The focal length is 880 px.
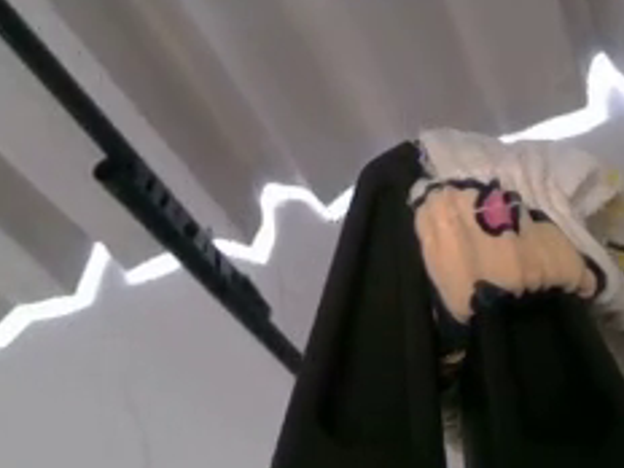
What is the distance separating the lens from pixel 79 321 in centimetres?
155.2

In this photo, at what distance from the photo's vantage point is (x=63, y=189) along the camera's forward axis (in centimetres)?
138.4

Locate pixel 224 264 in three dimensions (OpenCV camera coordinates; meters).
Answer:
(-0.082, 0.029, 0.843)

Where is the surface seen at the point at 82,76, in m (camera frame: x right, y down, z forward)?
(-0.310, -0.214, 1.194)

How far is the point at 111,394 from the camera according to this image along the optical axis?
1.461 m

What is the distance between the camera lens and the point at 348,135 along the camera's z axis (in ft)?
4.544

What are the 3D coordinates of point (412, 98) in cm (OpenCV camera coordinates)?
(15.4, -20.5, 131.5)

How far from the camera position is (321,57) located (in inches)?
49.31

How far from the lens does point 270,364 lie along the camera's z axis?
138.8 cm

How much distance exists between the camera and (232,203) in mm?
1463

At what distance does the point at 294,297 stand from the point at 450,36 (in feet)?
1.638

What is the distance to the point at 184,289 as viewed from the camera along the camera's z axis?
1.502 meters

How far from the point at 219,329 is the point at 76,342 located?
0.885 ft

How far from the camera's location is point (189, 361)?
4.719 ft
